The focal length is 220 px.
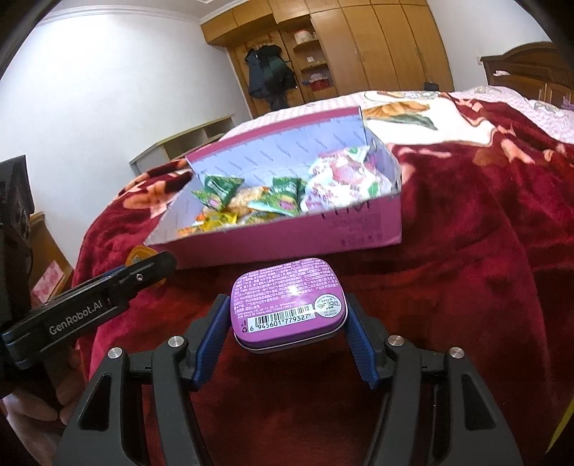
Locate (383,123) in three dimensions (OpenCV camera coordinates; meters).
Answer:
(0.258, -0.318, 0.497)

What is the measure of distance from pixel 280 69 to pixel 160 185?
10.157 ft

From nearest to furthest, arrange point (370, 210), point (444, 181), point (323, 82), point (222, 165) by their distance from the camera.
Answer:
point (370, 210), point (444, 181), point (222, 165), point (323, 82)

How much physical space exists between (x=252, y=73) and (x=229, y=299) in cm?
364.7

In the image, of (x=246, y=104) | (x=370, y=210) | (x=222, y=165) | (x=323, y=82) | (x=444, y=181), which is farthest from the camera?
(x=246, y=104)

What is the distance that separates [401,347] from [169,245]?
229 millimetres

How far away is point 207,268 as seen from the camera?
0.24 metres

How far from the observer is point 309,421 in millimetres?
92

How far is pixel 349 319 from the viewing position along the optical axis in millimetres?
96

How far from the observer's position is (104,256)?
0.30 m

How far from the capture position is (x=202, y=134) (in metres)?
1.66

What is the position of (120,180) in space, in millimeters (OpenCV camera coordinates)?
(-1240, -447, 1245)

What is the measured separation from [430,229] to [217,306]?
0.588 ft

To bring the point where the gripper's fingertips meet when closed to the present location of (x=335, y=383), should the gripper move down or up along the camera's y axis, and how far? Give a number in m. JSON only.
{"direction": "down", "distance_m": 0.047}

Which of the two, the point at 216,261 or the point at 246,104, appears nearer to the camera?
the point at 216,261

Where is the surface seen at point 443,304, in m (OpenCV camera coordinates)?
(0.099, 0.040, 0.110)

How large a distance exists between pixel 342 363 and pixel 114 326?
26.0 centimetres

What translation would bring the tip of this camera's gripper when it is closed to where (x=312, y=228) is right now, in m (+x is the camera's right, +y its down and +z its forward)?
(0.018, -0.046, 0.044)

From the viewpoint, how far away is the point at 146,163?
4.368 feet

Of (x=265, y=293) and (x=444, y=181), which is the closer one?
(x=265, y=293)

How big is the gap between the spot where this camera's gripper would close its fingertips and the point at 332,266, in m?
0.07

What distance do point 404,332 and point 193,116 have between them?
8.476 ft

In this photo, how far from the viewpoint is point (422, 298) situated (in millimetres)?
125

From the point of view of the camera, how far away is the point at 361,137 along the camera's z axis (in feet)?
0.86

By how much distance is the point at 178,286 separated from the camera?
23.9 cm

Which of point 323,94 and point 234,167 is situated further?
point 323,94

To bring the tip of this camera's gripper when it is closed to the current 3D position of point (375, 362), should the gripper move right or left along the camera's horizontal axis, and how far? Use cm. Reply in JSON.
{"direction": "right", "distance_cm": 3.0}
